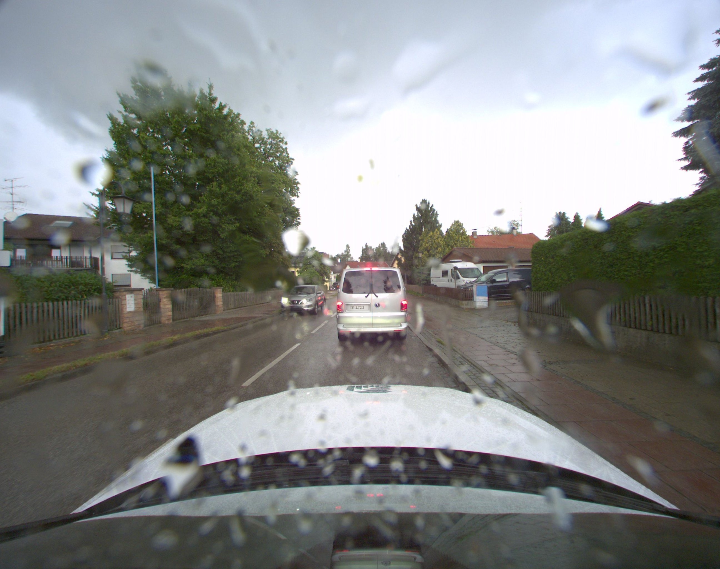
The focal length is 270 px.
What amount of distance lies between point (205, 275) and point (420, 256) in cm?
1792

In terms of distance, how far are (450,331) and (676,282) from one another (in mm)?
4819

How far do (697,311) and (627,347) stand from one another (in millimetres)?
1226

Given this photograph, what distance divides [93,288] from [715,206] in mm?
13603

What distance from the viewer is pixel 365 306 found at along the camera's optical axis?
21.9 ft

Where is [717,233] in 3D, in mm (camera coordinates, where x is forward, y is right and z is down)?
(3525, 4608, -633)

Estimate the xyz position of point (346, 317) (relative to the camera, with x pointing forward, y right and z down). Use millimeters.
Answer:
(6656, -451, 835)

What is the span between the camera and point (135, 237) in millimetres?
13036

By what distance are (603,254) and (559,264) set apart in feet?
4.86

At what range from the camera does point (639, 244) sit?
456 cm

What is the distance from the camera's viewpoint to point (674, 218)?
407 centimetres

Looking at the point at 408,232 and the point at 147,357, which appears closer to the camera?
the point at 147,357

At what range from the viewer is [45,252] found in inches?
1109

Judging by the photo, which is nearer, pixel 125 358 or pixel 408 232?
pixel 125 358

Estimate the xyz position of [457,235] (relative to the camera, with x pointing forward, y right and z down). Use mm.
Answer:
(28525, 9797, -4959)

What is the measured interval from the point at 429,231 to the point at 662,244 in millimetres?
25329

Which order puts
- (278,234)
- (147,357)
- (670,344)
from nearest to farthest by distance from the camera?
(670,344), (147,357), (278,234)

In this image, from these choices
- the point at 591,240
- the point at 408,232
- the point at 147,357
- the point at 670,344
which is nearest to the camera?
the point at 670,344

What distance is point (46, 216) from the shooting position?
28.5m

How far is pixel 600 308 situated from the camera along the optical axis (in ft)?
17.6

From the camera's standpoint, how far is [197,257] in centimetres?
1339

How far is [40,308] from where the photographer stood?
6.16 metres
